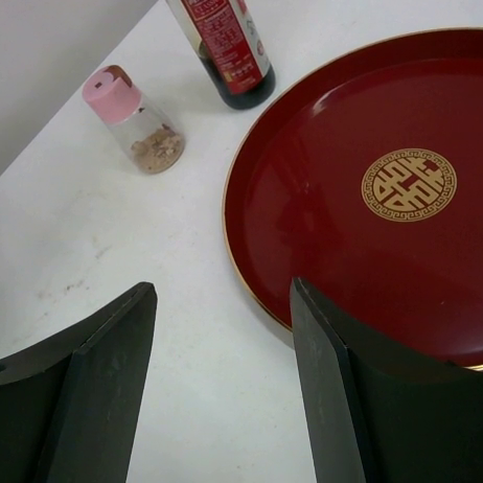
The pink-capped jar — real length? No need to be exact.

About 118 mm.

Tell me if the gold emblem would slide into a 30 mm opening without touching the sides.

No.

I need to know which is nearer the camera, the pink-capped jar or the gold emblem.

The gold emblem.

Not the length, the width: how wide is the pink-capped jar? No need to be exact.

About 49 mm.

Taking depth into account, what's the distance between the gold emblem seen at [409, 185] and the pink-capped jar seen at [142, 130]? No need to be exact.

About 259 mm.

